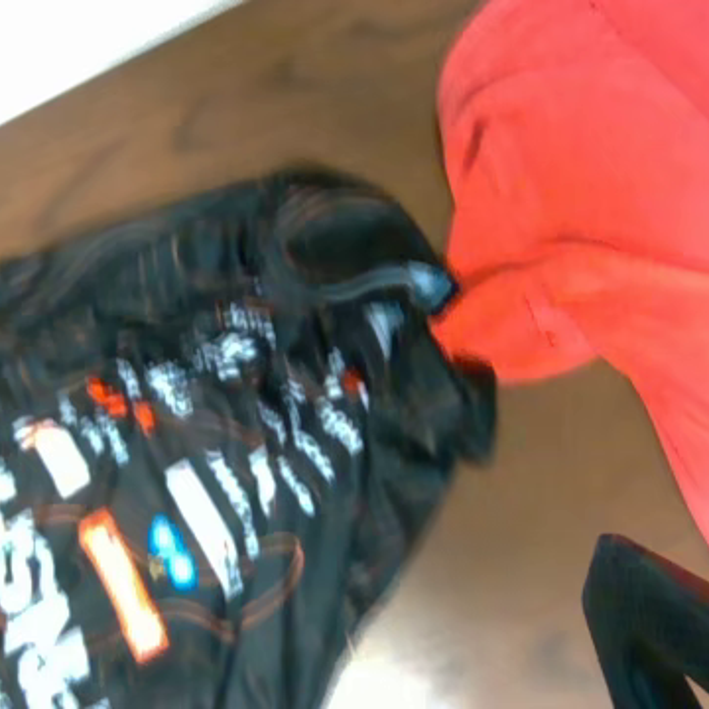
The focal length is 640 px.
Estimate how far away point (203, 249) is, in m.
0.48
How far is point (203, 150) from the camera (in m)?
0.51
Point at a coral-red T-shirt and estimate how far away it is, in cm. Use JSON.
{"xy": [674, 130], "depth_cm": 45.3}
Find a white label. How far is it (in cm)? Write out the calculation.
Pixel: (201, 515)
Endpoints: (175, 466), (241, 591)
Span in the image = √((241 − 175)² + (591 − 466)²) = 141 px
Real span ≈ 10.0 cm
Depth = focal length × real span / span in the image = 640 × 10.0 / 141 = 45.4 cm
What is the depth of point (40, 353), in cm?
50.2
